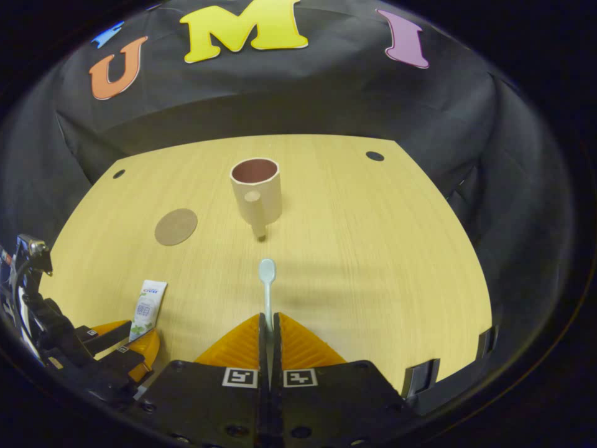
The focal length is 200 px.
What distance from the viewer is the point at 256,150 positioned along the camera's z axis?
1.713ft

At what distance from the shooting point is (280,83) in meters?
0.428

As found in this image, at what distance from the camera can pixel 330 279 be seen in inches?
10.88

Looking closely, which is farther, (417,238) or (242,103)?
(242,103)

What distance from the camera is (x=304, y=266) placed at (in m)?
0.290

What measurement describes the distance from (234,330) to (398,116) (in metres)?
0.716

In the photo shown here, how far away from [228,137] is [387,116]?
527mm

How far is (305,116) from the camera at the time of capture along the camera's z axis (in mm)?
529

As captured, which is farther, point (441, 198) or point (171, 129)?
point (171, 129)

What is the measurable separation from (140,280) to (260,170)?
0.304m

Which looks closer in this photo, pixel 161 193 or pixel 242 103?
pixel 161 193

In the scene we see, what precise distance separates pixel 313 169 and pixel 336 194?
106 mm

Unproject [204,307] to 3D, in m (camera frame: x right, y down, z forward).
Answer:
(-0.128, 0.133, 0.234)

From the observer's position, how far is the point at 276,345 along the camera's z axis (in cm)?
9.6

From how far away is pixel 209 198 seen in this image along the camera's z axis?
38.5 cm

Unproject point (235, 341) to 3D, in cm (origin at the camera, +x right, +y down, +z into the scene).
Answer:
(-3.5, 7.9, 9.5)

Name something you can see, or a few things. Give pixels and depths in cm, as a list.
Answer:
- coaster (176,226): 32.9 cm
- toothpaste (147,308): 20.2 cm
- cup (257,194): 25.1 cm
- toothbrush (267,280): 14.6 cm
- tabletop (371,261): 29.8 cm

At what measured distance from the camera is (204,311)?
0.758 feet
